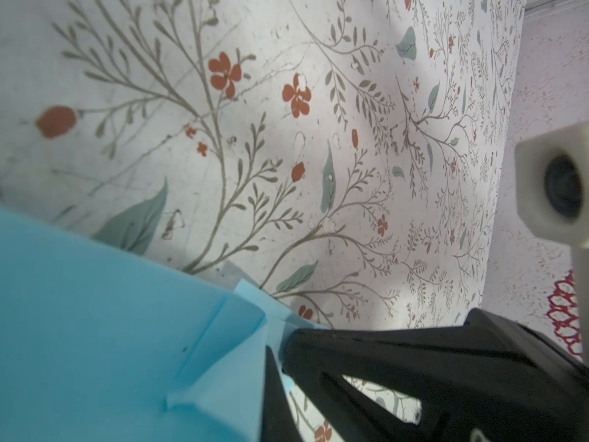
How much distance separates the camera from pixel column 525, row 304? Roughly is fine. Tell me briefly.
The depth is 0.52 m.
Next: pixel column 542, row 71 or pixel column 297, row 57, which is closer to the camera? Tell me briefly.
pixel column 297, row 57
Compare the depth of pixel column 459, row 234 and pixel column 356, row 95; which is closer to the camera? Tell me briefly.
Pixel column 356, row 95 is the nearer one.
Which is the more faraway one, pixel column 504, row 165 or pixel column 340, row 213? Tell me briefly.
The farther one is pixel column 504, row 165.
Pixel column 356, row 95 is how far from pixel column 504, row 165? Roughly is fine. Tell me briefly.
Roughly 0.56 m in a straight line.
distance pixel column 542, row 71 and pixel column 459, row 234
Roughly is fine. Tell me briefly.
Approximately 0.44 m.
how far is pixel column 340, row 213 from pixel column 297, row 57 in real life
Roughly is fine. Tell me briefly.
~0.07 m
